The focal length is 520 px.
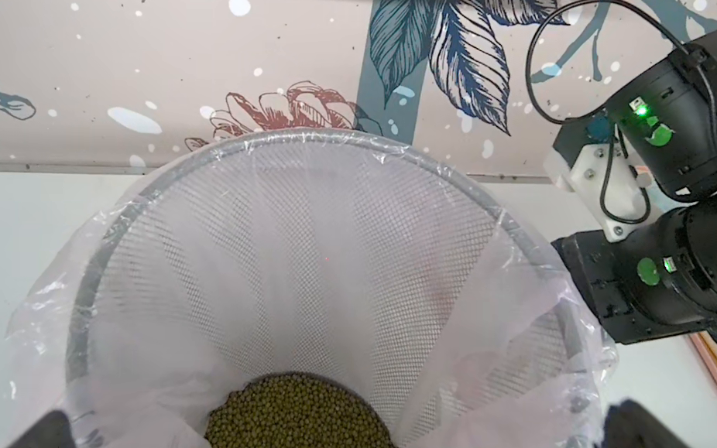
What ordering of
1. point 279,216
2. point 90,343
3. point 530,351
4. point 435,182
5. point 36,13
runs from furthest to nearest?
1. point 36,13
2. point 279,216
3. point 435,182
4. point 530,351
5. point 90,343

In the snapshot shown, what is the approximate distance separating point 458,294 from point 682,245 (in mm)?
127

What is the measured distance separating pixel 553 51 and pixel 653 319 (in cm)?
41.9

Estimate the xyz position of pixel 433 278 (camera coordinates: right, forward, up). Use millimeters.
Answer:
(49, 357, -31)

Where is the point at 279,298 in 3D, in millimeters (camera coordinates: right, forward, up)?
(-62, 414, -51)

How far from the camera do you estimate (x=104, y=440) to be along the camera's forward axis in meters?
0.196

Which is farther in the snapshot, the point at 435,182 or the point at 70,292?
the point at 435,182

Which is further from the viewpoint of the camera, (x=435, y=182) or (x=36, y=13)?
(x=36, y=13)

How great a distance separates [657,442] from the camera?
0.091 meters

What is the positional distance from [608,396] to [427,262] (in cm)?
32.1

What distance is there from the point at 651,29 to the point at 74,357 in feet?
2.340

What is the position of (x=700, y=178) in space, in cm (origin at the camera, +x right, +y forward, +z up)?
(17.8, 28.3, 2.5)

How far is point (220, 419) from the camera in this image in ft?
1.492

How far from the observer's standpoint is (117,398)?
23.1cm

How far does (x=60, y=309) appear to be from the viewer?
0.220 m

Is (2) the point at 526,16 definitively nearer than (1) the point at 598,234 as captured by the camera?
No

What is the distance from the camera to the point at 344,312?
1.385ft

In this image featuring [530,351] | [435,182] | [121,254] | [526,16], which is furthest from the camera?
[526,16]

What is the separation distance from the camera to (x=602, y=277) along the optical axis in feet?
1.145

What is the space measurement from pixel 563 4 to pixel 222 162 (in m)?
0.500

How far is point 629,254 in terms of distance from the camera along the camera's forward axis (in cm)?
34.2

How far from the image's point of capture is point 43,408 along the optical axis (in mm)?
200

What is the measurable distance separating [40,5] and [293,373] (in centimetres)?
44.1
